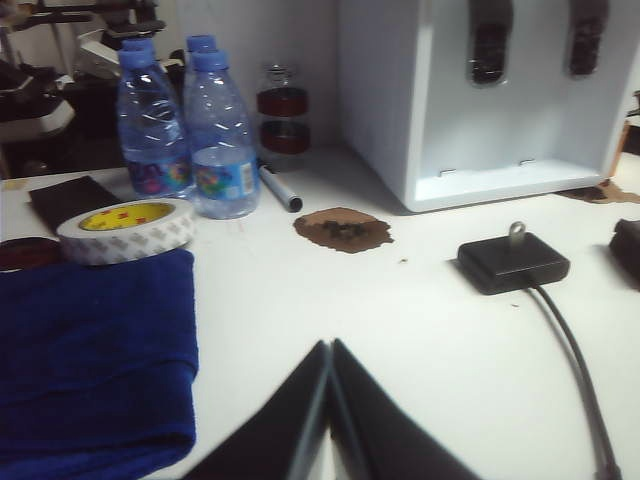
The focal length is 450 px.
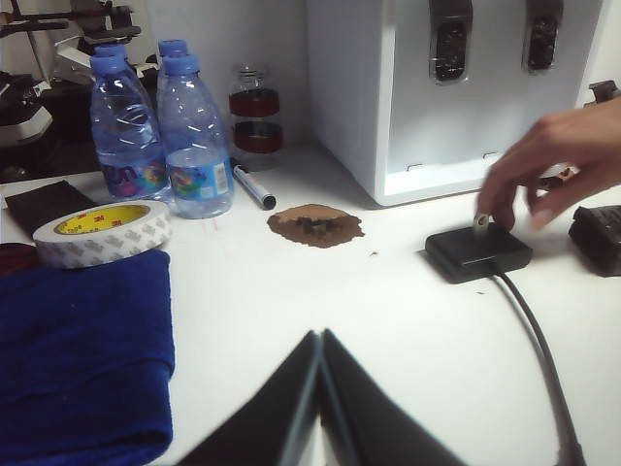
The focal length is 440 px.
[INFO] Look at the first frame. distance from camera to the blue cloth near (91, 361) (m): 0.288
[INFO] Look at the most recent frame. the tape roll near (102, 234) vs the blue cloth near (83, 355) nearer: blue cloth
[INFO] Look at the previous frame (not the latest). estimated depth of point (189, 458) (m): 0.257
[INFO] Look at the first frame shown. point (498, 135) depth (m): 0.513
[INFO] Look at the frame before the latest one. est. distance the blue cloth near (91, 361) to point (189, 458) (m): 0.091
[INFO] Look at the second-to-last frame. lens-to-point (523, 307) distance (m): 0.350
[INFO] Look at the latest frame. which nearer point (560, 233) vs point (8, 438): point (8, 438)
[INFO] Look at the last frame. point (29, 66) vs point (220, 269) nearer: point (220, 269)
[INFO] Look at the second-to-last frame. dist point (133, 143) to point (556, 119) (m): 0.465
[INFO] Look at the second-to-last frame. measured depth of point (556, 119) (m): 0.519
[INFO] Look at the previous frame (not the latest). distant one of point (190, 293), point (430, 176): point (430, 176)
